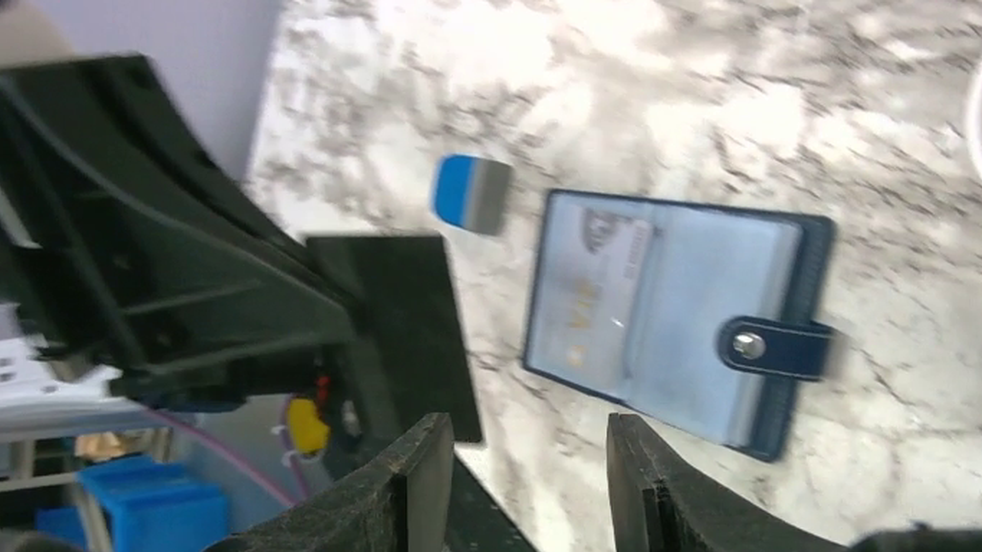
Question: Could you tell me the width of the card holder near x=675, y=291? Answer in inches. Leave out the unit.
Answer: 3.9

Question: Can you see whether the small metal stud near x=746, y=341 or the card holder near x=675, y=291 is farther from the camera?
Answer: card holder

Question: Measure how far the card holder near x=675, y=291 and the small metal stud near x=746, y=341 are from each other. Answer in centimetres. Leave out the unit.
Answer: 5.5

